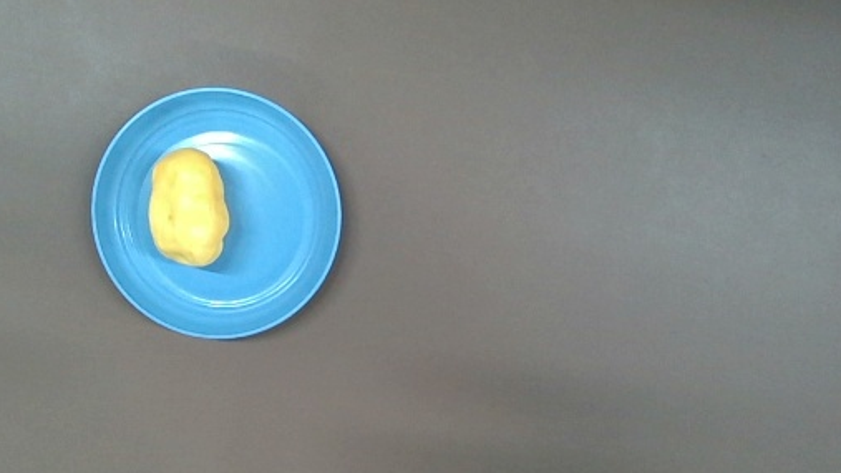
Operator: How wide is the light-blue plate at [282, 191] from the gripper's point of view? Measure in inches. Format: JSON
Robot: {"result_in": 7.9}
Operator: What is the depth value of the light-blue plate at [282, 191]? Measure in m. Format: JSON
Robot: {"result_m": 0.523}
